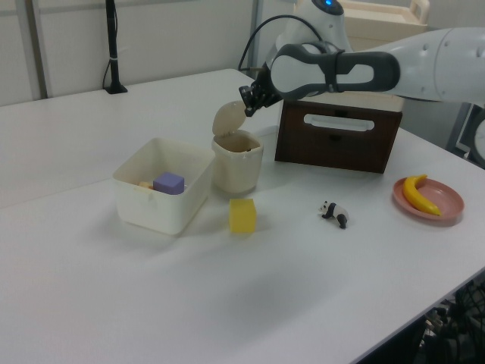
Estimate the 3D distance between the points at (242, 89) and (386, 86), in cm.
40.9
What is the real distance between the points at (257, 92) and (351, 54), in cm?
34.5
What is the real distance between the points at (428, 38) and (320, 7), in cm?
23.7
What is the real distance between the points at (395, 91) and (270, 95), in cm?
39.6
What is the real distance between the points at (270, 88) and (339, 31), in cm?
21.0
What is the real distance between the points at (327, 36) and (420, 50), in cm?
22.6
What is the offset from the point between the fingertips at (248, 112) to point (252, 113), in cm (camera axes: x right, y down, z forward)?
1.1, 0.4, -1.4
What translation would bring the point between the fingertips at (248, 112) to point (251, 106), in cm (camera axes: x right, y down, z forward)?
0.9, -0.8, -4.5
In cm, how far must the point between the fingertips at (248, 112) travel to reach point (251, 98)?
5.3
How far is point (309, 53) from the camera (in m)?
0.81
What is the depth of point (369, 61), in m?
0.72
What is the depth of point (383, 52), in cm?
71.2
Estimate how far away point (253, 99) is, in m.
1.12
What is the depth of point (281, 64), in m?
0.83
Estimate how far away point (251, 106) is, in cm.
111.9
